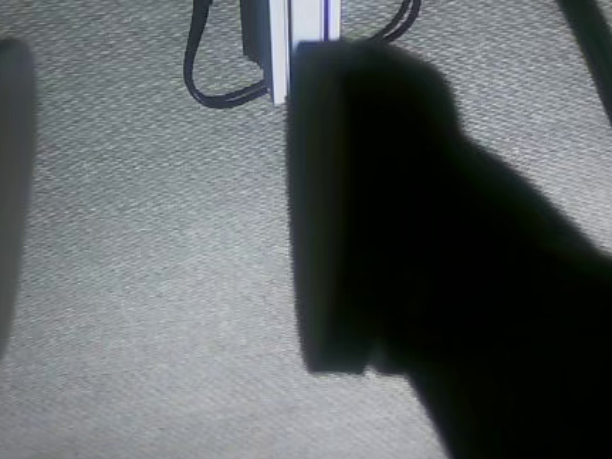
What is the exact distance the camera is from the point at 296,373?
1.050 metres

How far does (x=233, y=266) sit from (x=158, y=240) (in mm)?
97

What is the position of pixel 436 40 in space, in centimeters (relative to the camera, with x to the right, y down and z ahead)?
(11.8, -17.6, 72.4)

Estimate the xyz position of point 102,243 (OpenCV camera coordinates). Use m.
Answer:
(-0.218, 0.016, 0.812)

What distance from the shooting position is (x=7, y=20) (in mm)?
607

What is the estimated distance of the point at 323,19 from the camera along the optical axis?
61.5 cm

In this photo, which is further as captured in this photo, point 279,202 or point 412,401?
point 412,401

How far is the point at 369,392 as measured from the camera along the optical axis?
111.6 centimetres

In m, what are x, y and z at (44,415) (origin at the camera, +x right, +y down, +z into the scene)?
(-0.345, 0.244, 1.013)

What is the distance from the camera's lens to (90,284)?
2.802 ft

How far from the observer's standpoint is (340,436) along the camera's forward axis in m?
1.180

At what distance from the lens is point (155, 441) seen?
1.105 meters

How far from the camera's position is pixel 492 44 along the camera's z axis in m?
0.740

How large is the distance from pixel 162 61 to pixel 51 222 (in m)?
0.224

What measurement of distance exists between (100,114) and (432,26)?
315mm

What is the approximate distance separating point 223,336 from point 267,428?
9.03 inches

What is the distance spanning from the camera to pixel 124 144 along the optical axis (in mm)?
725

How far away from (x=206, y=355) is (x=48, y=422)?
0.787 feet

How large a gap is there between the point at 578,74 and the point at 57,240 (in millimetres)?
551
